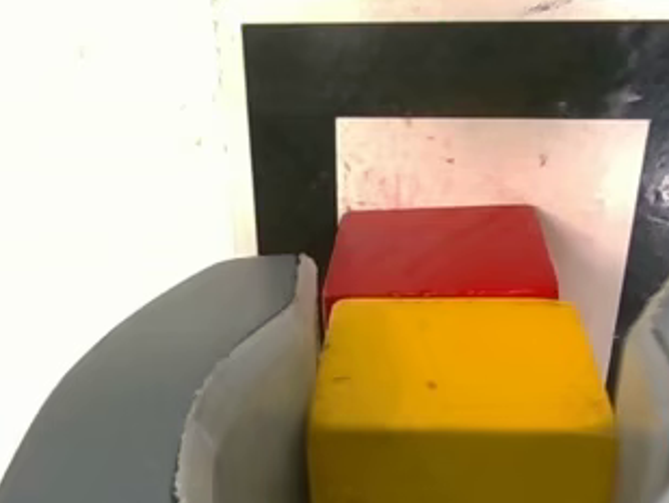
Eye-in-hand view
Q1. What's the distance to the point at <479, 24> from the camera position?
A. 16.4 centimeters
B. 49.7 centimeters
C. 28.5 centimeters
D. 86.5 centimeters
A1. A

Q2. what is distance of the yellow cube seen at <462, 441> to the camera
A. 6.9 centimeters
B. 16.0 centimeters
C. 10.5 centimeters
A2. C

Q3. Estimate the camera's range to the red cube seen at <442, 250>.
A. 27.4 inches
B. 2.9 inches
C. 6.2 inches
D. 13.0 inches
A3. C

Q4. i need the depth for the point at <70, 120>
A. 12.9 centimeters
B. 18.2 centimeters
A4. B

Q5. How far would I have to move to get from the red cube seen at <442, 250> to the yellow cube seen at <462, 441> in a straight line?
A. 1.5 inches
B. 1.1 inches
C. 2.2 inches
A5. C

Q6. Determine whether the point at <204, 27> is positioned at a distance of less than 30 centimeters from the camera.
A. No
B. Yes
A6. B

